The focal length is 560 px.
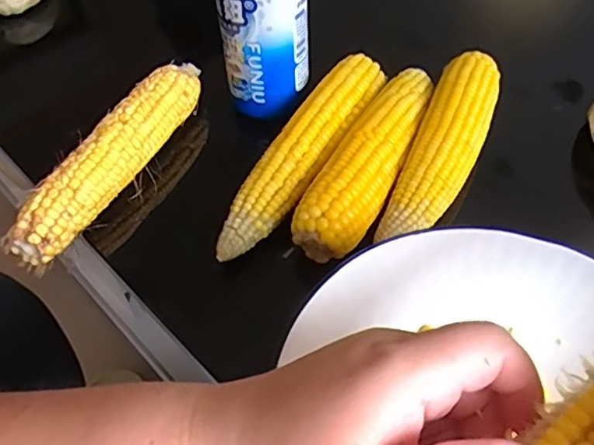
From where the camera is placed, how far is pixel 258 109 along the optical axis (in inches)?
17.87

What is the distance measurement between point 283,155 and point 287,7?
0.340ft

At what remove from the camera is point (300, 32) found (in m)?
0.41

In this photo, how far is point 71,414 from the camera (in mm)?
206

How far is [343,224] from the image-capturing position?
0.34 m

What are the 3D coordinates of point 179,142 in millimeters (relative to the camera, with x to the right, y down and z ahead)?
(-95, -65, 456)

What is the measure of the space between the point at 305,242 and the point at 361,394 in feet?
0.60

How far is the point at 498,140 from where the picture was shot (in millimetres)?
2574

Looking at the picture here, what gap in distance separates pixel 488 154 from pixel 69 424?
260.6cm

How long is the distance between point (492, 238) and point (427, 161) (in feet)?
0.31

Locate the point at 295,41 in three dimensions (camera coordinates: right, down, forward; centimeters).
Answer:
(-0.1, -13.3, 41.3)

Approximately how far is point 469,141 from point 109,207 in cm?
25.8

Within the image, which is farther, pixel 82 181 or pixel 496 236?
pixel 82 181

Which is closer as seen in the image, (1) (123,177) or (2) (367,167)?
(2) (367,167)

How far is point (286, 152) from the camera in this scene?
0.38 meters

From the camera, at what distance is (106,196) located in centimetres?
39.1

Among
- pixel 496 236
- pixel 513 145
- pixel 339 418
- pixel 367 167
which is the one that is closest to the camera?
pixel 339 418

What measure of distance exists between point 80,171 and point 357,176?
0.19 m

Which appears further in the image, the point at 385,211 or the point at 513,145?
the point at 513,145

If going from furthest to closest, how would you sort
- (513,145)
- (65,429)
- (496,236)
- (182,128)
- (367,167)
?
(513,145) > (182,128) > (367,167) > (496,236) > (65,429)

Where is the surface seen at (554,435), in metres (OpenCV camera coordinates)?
(0.077, 0.063, 0.167)

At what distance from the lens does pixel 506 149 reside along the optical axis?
256.8 centimetres

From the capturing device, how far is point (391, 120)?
1.288ft
